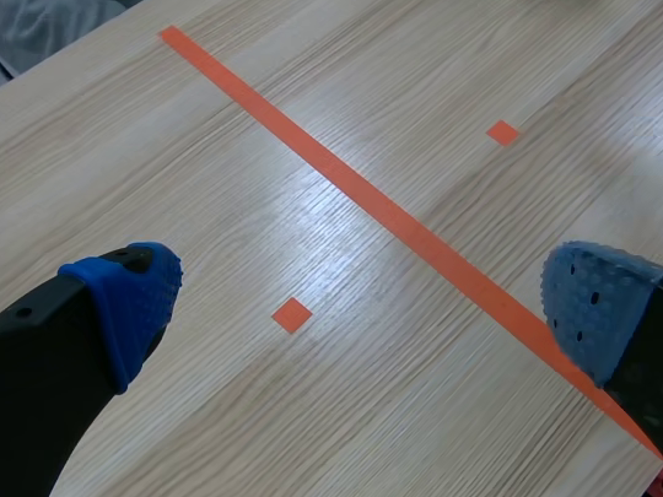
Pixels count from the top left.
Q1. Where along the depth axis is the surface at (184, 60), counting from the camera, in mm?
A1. 461 millimetres

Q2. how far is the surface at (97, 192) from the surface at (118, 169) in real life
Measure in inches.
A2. 1.0 inches

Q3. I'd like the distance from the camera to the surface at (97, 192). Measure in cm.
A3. 39.4 centimetres

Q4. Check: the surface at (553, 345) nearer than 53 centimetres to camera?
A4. yes

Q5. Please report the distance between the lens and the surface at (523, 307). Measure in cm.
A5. 30.8 centimetres

